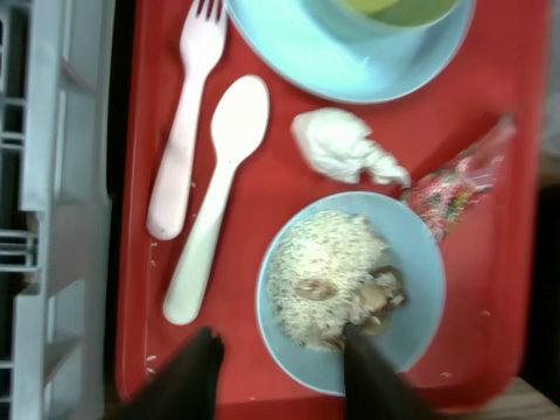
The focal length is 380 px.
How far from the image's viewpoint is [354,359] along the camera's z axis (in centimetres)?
7.5

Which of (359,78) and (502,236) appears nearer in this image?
(359,78)

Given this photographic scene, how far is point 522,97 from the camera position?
301 millimetres

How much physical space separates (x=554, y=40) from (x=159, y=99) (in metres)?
0.308

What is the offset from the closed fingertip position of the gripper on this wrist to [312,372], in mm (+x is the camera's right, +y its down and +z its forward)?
(21, 68, 142)

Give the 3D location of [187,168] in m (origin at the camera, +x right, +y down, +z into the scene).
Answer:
(-0.057, -0.026, 0.235)

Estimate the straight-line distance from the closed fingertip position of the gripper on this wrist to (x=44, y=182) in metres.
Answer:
0.100

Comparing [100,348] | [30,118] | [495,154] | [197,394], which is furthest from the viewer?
[495,154]

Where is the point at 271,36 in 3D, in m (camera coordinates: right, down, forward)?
(-0.006, -0.113, 0.246)

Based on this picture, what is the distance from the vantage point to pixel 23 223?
0.676ft

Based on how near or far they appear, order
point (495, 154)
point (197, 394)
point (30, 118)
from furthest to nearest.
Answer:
point (495, 154) > point (30, 118) > point (197, 394)

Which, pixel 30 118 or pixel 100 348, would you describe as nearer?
pixel 30 118

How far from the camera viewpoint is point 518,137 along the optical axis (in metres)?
0.301

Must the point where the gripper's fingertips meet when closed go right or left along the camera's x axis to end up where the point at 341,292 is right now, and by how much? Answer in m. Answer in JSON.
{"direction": "right", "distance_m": 0.042}

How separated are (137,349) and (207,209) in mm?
95

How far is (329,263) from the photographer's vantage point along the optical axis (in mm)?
253

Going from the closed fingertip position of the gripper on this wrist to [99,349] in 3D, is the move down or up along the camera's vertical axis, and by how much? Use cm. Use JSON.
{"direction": "down", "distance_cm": 4.4}

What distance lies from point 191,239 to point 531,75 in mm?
291

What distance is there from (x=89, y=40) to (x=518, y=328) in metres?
0.349

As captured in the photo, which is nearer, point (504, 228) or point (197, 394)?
point (197, 394)

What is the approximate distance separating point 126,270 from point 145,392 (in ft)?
0.556

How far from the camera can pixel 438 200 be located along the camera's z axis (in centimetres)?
28.3

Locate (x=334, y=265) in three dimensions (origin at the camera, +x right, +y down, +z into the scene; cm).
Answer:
(3.6, 3.7, 25.4)

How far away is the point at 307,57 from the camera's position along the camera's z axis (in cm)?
25.3

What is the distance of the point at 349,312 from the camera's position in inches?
9.96

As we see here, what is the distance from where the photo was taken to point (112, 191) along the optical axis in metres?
0.225

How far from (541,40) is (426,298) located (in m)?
0.224
